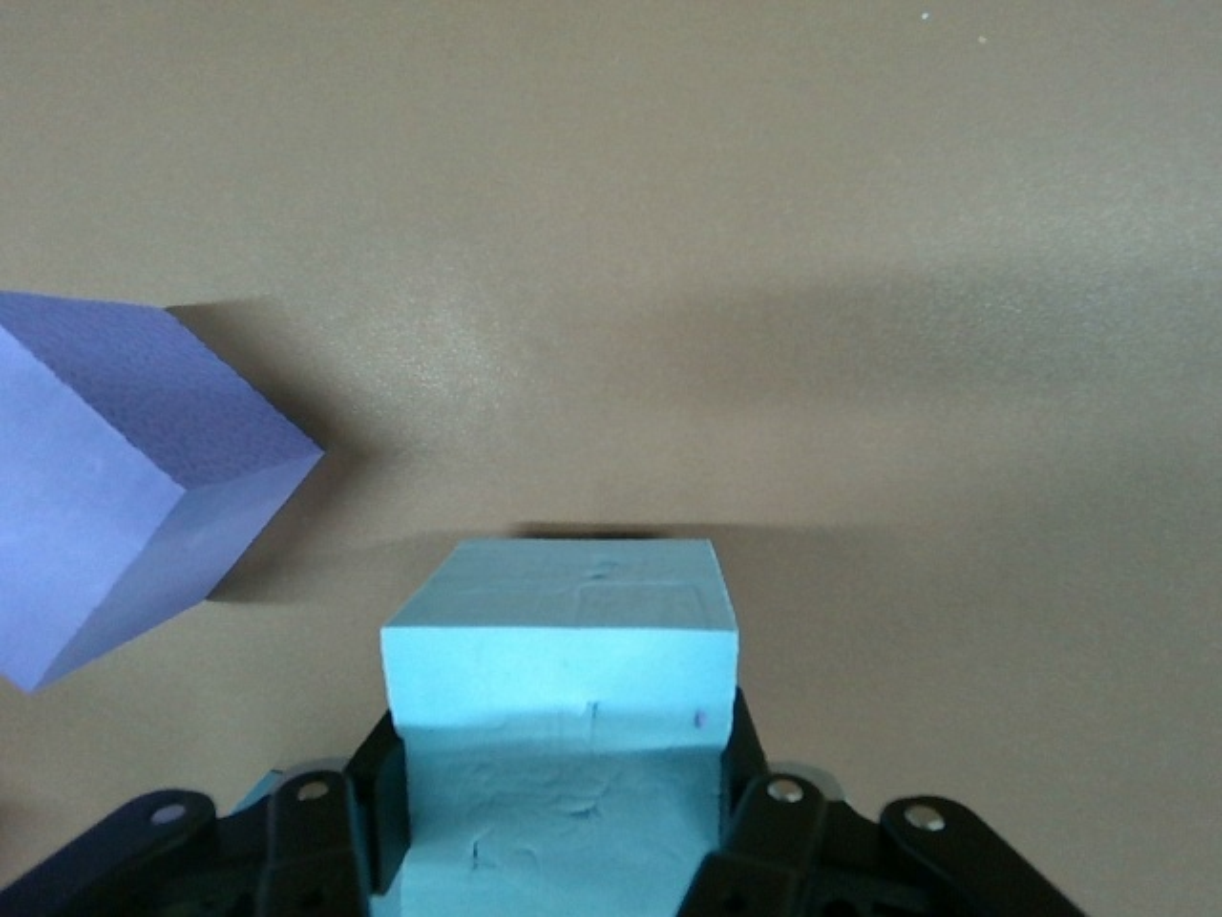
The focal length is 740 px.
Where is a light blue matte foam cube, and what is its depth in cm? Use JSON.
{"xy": [562, 673], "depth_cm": 12.8}
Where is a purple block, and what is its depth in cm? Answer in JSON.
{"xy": [146, 463], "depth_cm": 14.7}
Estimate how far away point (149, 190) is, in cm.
19.7
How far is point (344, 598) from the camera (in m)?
0.21
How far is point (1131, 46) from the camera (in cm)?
17.3
